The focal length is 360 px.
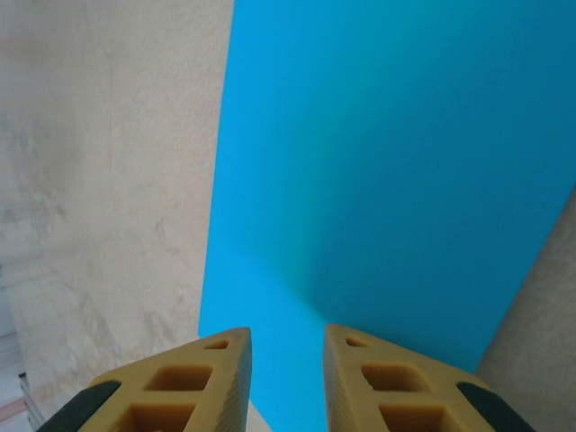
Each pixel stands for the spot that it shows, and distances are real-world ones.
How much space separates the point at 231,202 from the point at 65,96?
6.16 inches

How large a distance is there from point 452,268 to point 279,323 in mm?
63

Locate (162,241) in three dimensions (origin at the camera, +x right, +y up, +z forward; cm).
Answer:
(-5.8, -1.3, 16.7)

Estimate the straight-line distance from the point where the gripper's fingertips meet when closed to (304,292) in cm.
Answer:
2.0

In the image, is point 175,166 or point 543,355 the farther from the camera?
point 175,166

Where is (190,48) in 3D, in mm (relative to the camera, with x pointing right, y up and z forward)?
(-34, 60, 127)

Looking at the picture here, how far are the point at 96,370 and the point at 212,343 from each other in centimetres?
25.2

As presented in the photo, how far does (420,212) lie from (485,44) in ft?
0.118

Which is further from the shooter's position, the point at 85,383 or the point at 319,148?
the point at 85,383

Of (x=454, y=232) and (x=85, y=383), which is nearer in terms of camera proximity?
(x=454, y=232)

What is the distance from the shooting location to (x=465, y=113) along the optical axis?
72 mm

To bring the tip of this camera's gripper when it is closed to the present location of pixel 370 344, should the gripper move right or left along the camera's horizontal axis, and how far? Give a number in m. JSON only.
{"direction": "right", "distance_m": 0.018}

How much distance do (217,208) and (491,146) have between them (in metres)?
0.092

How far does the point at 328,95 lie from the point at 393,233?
0.128 ft

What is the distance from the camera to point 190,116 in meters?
0.134

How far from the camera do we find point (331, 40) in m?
0.088

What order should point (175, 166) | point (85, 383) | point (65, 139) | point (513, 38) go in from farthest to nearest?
point (85, 383) > point (65, 139) > point (175, 166) > point (513, 38)

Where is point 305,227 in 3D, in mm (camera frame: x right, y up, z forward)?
(6, -4, 106)

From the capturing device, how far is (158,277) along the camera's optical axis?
0.582 feet

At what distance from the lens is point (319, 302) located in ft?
0.353

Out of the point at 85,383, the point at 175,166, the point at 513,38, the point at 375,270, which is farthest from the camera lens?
the point at 85,383

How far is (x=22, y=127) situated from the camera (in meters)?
0.282

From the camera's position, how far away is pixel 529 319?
73 mm

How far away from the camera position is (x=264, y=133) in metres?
0.109

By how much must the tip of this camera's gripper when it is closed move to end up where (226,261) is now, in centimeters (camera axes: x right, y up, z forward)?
(-2.3, 1.6, 4.1)

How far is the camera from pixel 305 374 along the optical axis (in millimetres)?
118

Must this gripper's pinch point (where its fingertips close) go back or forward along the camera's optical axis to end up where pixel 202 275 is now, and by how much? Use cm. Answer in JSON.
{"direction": "forward", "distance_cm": 5.7}
